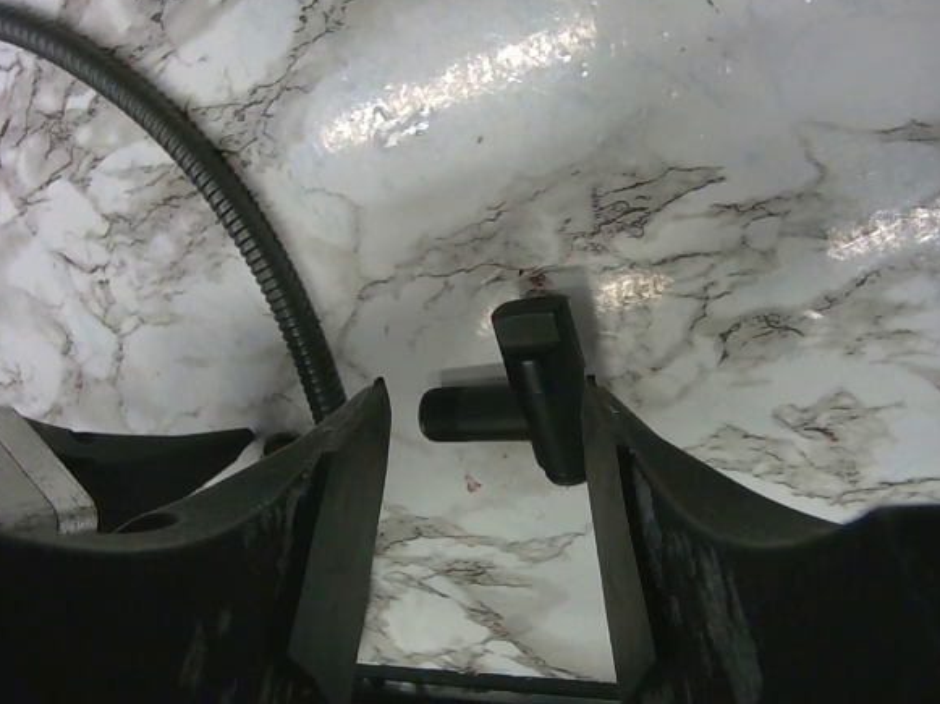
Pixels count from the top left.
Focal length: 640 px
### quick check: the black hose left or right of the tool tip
left

